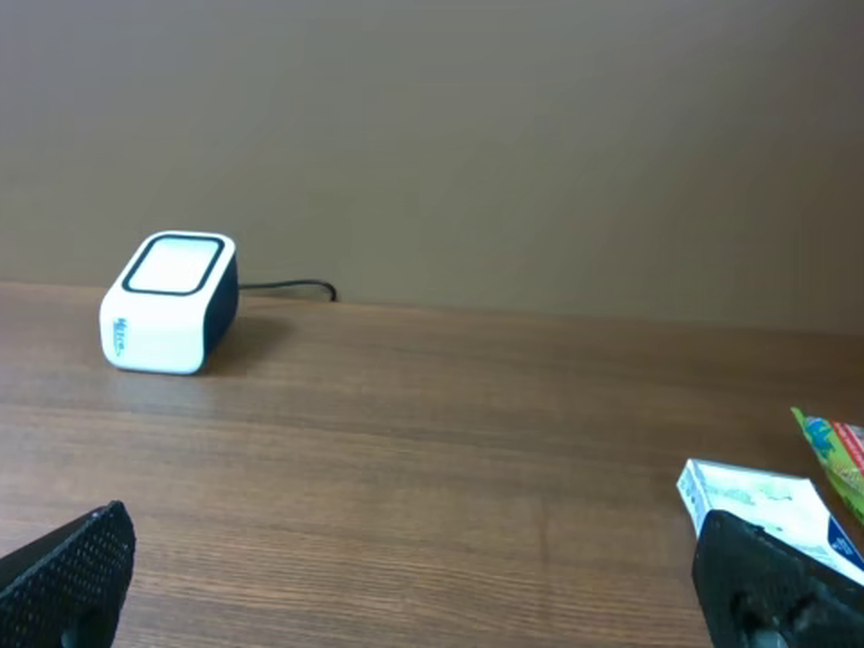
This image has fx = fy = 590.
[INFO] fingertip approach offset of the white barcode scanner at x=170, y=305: 14.4 in
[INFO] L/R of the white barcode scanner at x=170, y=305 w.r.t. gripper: left
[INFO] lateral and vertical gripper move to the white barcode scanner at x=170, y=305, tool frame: left 8.0 in, then down 4.5 in
